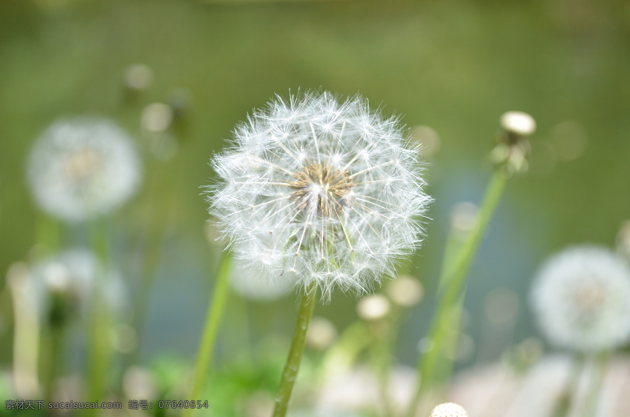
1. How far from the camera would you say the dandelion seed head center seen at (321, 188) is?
Close to 16.4 cm.
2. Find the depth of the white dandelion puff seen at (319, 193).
16.3 cm.
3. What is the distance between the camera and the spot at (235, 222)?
Close to 16.7 cm.
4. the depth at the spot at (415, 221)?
Maybe 17.1 cm.
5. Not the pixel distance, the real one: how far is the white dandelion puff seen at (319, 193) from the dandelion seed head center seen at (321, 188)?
Around 0.1 cm.
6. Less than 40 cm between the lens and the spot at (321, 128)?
yes
